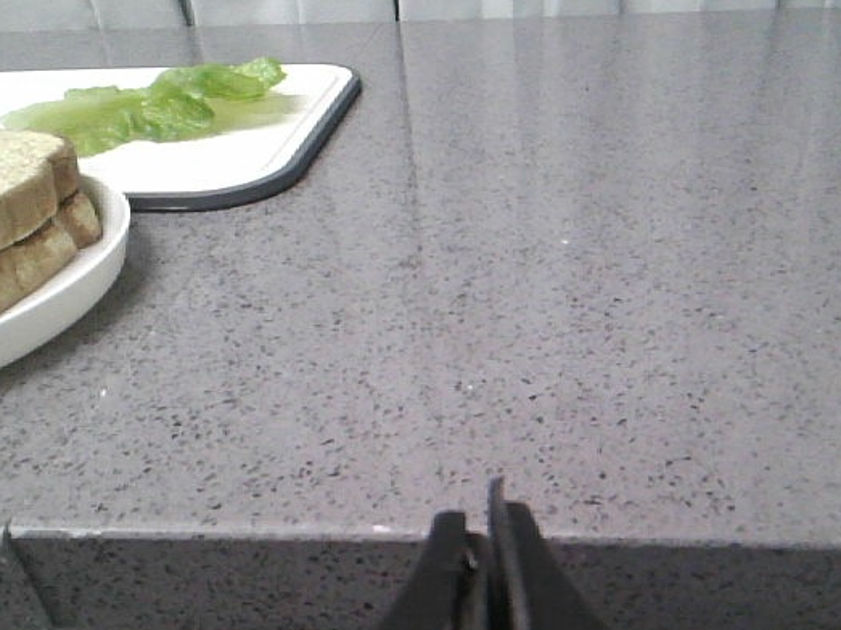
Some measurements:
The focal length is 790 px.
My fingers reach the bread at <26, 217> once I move 166 mm to the left, 15 mm up and 191 mm forward.
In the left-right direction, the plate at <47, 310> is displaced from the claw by 141 mm to the left.
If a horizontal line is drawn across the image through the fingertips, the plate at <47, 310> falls above it.
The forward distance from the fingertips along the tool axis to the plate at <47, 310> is 149 mm.
